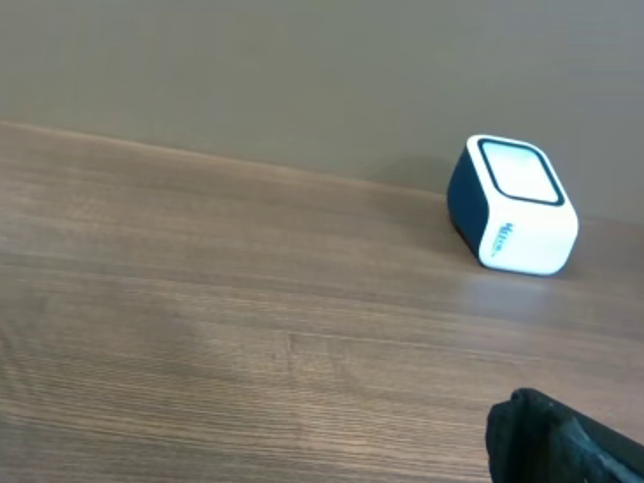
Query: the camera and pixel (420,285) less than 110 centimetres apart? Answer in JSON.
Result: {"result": true}
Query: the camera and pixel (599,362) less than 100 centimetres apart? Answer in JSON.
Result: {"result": true}
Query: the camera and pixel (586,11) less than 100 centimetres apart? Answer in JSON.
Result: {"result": true}
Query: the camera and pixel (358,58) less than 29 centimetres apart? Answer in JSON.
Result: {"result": false}
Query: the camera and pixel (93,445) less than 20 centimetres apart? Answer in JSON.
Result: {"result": false}
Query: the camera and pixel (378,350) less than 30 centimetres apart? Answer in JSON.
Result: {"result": false}
